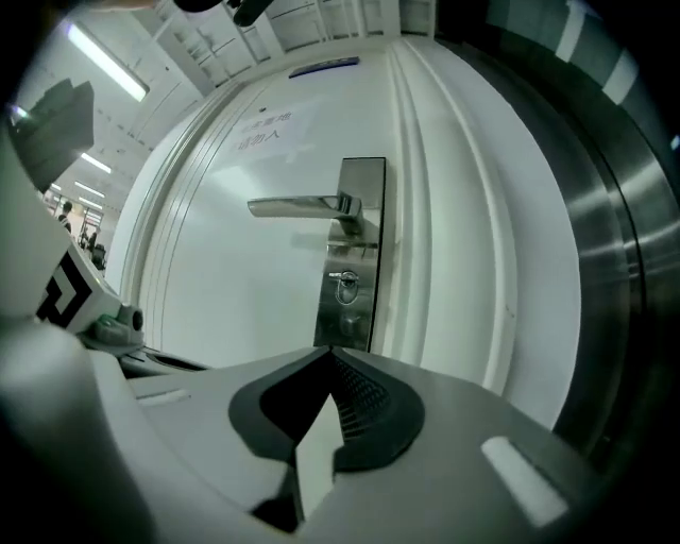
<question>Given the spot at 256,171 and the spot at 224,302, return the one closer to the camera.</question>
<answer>spot at 224,302</answer>
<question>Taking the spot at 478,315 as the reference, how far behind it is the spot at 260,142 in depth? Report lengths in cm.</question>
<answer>19.2</answer>
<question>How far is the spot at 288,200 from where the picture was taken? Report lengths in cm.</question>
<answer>16.4</answer>
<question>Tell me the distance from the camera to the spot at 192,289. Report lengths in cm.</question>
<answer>27.1</answer>
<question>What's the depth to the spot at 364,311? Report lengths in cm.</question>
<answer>18.0</answer>
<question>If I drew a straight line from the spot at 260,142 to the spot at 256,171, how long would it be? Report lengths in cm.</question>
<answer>10.7</answer>
